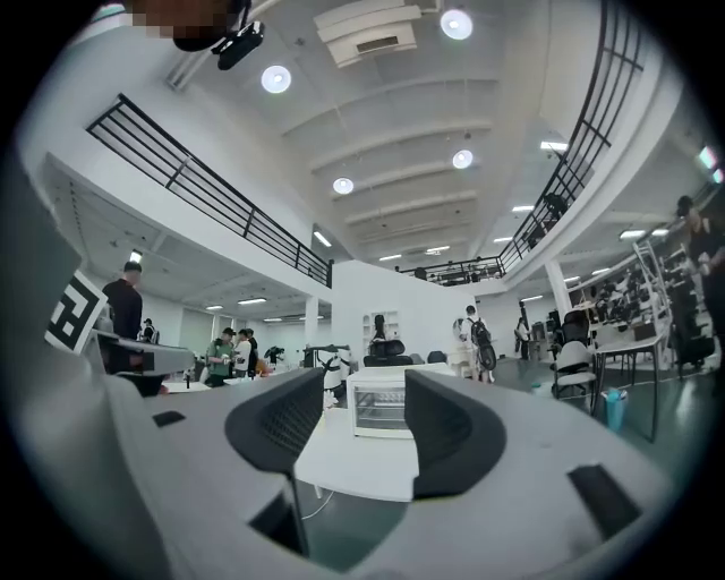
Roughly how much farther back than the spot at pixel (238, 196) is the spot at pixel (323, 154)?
Around 1.68 meters, I think.
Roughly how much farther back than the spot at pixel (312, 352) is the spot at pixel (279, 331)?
Around 4.53 meters, I think.
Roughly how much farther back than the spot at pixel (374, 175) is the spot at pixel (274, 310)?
Around 1.47 meters, I think.
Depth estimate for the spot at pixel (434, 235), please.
Maybe 7.91 meters.
